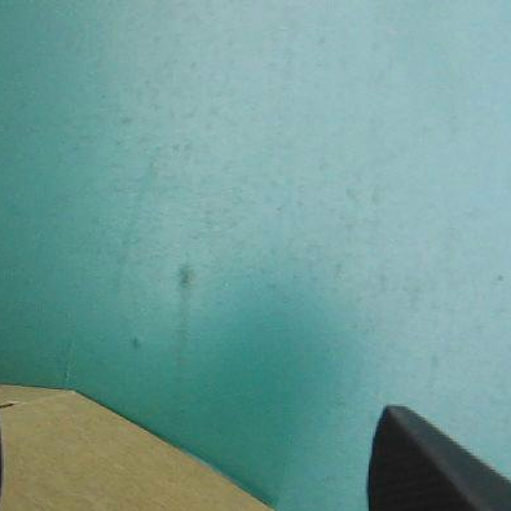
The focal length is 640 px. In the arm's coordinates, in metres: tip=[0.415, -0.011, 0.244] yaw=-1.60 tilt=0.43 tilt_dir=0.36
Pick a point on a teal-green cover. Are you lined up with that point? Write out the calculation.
Teal-green cover: at (283, 194)
Going straight down, the gripper lands at: (242, 364)
Gap right in the picture ≈ 0.017 m
Gap up in the picture ≈ 0.078 m
Picture right, in the arm's axes = (cos(yaw), sin(yaw)) = (cos(-1.60), sin(-1.60)) = (-0.029, -1.000)
Picture up, in the arm's axes = (-sin(yaw), cos(yaw)) = (1.000, -0.029)
Move = gap right · picture right + gap up · picture up = 0.017 · (-0.029, -1.000) + 0.078 · (1.000, -0.029) = (0.078, -0.019) m
Target = tip + move = (0.415, -0.011) + (0.078, -0.019) = (0.493, -0.030) m
Length of the move = √(0.078² + (-0.019)²) = 0.080 m
Lined up (within 0.02 m)? 0.080 ≥ 0.02, so no
